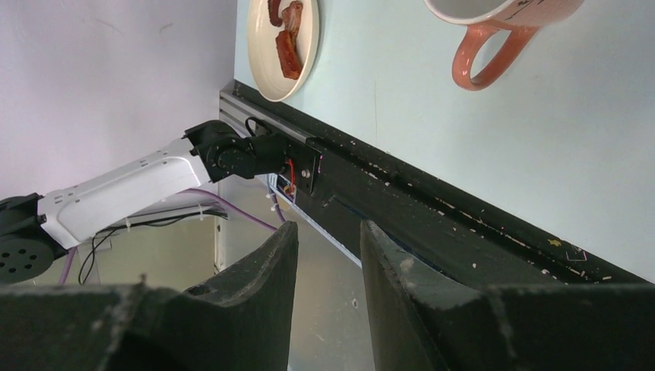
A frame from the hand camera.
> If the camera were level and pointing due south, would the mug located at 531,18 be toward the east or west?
west
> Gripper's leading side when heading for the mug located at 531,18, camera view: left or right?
right
